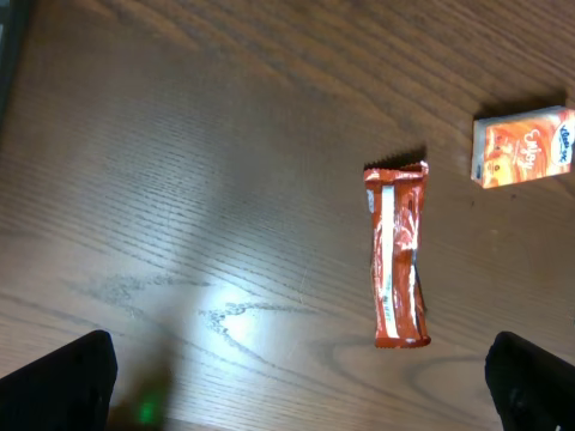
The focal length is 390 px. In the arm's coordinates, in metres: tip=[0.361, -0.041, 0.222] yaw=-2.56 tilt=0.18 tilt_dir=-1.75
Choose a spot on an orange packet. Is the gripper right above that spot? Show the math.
Orange packet: at (525, 141)
Spot straight below the gripper: (263, 166)
Error right in the image ≈ 0.200 m
Error up in the image ≈ 0.023 m
Image right, in the arm's axes = (cos(yaw), sin(yaw)) = (cos(-2.56), sin(-2.56)) = (-0.836, -0.549)
Image up, in the arm's axes = (-sin(yaw), cos(yaw)) = (0.549, -0.836)
Move = error right × image right + error up × image up = 0.200 × (-0.836, -0.549) + 0.023 × (0.549, -0.836) = (-0.155, -0.129) m
Target = tip + move = (0.361, -0.041) + (-0.155, -0.129) = (0.206, -0.170) m
Distance to move = √((-0.155)² + (-0.129)²) = 0.202 m
Lined up (within 0.02 m)? 0.202 ≥ 0.02, so no
